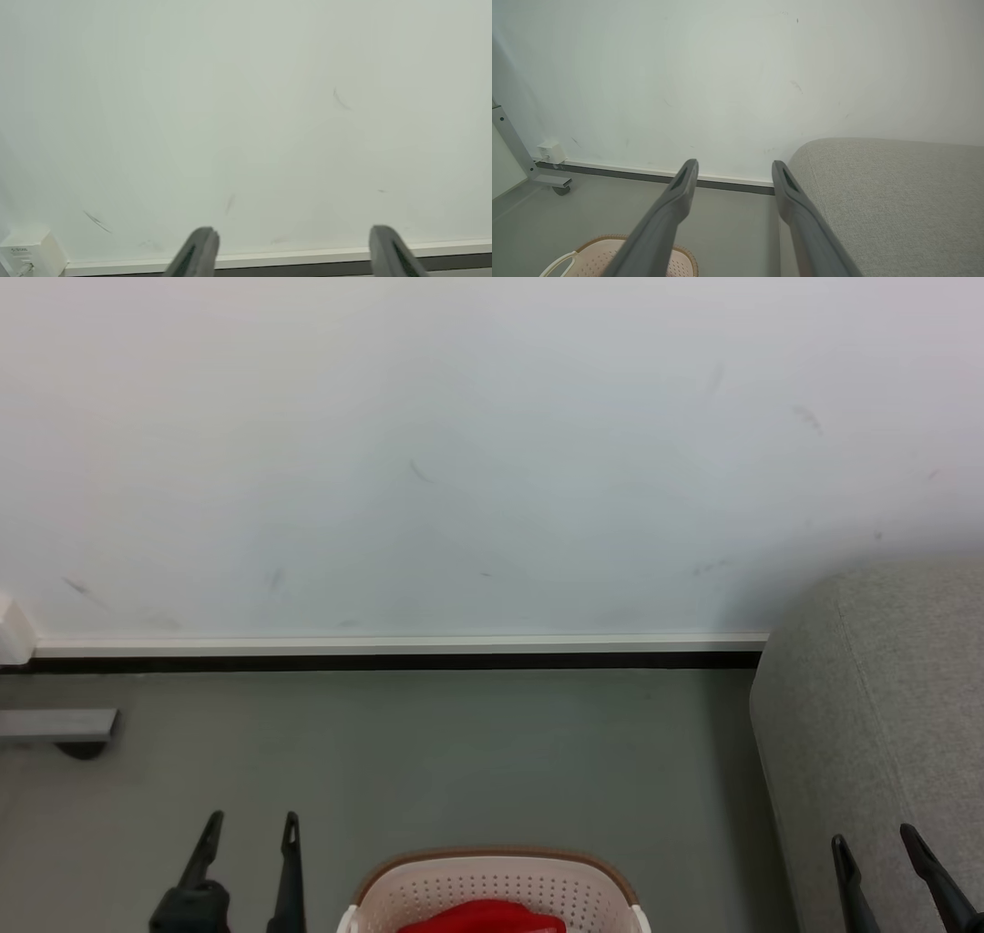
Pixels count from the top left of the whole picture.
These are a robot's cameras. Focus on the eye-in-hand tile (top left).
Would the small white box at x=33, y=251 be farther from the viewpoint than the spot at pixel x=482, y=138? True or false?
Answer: true
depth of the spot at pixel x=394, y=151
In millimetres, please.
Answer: 619 millimetres
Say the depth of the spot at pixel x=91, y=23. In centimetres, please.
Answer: 60.2 centimetres
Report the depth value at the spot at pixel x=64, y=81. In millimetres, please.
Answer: 641 millimetres
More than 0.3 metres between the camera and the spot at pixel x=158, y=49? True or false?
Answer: true
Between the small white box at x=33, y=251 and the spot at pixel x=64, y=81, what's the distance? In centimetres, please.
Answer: 34.2 centimetres
